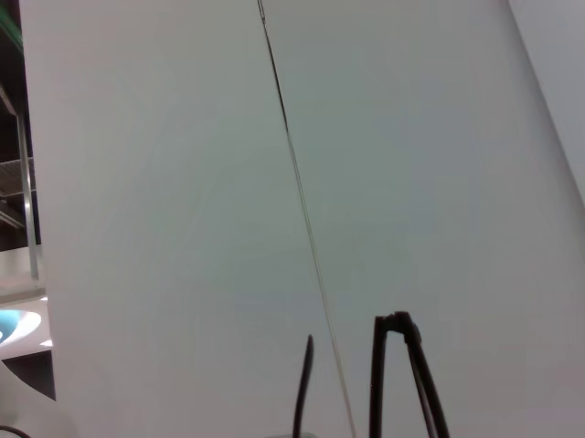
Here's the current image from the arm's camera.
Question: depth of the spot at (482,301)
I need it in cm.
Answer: Approximately 67.0 centimeters

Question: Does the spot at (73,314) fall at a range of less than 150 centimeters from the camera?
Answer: Yes

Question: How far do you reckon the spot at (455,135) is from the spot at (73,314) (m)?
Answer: Approximately 0.530 meters

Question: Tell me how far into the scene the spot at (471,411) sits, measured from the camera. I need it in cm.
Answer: Approximately 64.6 centimeters

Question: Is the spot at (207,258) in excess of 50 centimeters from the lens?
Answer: Yes

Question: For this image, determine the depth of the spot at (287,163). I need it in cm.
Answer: Approximately 72.0 centimeters

